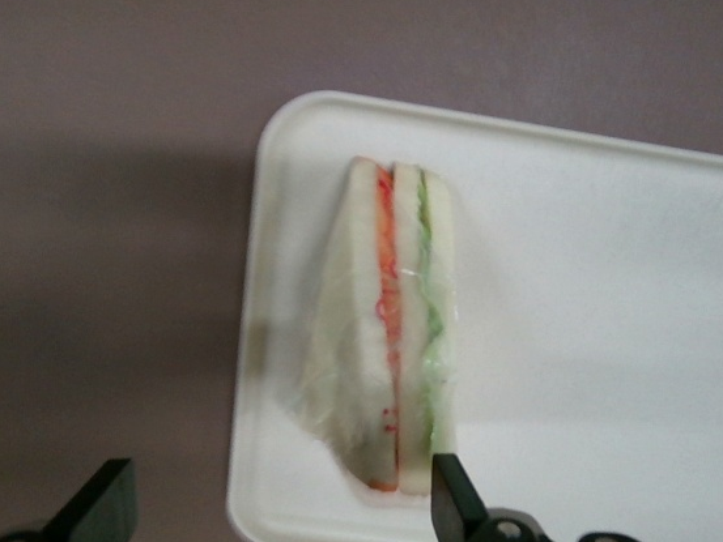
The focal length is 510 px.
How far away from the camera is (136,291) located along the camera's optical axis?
10.88 inches

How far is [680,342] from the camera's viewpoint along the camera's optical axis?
0.283m

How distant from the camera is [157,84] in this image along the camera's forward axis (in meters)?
0.250

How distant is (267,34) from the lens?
244 millimetres

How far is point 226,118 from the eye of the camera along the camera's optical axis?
25.4cm

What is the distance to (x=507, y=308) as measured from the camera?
0.277m

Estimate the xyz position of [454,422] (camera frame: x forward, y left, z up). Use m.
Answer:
(0.291, -0.054, -0.088)

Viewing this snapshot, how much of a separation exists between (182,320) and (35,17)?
16.2 cm

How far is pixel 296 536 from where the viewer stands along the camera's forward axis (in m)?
0.312

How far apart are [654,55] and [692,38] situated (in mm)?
18

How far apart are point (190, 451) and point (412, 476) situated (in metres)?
0.171

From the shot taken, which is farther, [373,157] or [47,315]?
[47,315]

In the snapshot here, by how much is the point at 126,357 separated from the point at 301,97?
174 mm

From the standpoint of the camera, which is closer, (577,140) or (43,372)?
(577,140)

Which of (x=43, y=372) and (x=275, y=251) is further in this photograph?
(x=43, y=372)

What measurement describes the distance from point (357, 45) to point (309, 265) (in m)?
0.111

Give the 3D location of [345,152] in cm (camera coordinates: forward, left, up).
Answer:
(25.6, 0.8, 5.9)

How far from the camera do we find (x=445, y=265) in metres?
0.245

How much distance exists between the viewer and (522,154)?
0.257 meters

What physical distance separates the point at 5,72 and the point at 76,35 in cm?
4.0

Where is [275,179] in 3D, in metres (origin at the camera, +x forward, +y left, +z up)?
(0.259, 0.044, 0.046)
